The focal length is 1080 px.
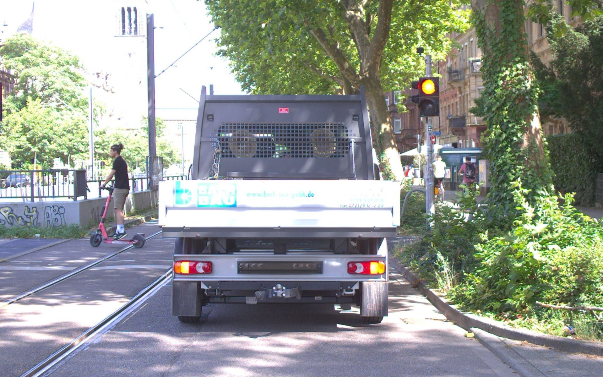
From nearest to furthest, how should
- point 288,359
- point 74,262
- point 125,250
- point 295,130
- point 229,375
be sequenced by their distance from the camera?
point 229,375, point 288,359, point 295,130, point 74,262, point 125,250

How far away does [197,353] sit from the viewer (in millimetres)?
8894

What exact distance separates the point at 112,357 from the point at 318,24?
75.6 ft

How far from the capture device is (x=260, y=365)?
328 inches

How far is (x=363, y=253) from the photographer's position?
10.9 m

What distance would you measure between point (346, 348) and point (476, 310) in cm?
197

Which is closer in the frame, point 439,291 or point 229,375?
point 229,375

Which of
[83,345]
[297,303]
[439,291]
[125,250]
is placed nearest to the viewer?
[83,345]

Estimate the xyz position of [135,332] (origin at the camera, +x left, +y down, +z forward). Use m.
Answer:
(1.52, 1.36, 9.97)

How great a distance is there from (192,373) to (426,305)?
445 centimetres

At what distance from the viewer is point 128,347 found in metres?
9.15

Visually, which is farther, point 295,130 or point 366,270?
point 295,130

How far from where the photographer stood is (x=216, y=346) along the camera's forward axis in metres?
9.19

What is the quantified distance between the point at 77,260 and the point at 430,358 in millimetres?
10034

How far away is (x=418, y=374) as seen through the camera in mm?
7955

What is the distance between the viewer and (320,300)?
34.2 ft

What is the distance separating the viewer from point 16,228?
23.6 m

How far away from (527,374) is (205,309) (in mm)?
3288

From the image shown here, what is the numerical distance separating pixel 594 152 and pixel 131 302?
22.5 meters

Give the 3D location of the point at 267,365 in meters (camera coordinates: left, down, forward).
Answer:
(0.25, 1.38, 8.26)

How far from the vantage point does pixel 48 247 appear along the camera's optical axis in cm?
2040

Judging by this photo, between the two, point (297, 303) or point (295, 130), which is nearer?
point (297, 303)

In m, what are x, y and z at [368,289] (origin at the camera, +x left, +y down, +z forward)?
(-0.63, 0.95, 9.81)
